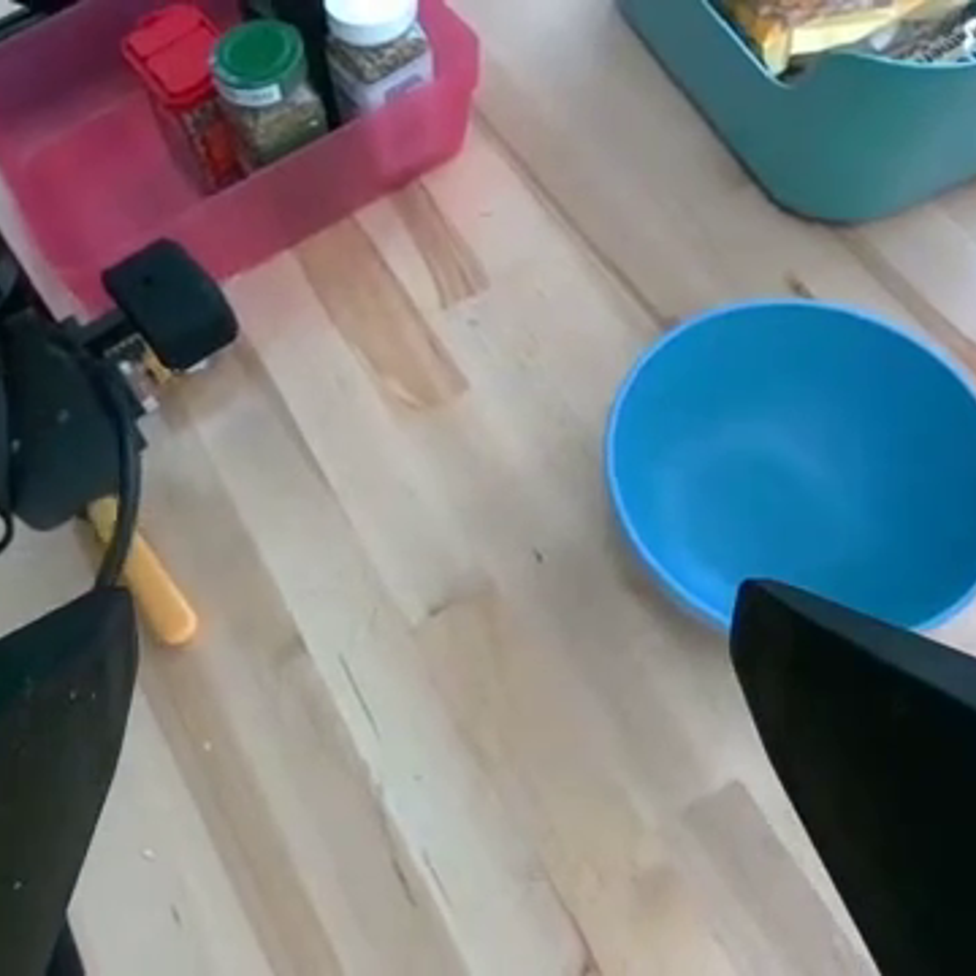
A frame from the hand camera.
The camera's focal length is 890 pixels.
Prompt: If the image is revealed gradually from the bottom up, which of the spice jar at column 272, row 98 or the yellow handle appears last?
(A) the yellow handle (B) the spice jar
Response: B

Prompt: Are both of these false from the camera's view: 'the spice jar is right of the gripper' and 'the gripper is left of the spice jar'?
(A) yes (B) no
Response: A

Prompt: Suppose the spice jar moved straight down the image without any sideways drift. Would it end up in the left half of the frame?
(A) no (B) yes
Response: B

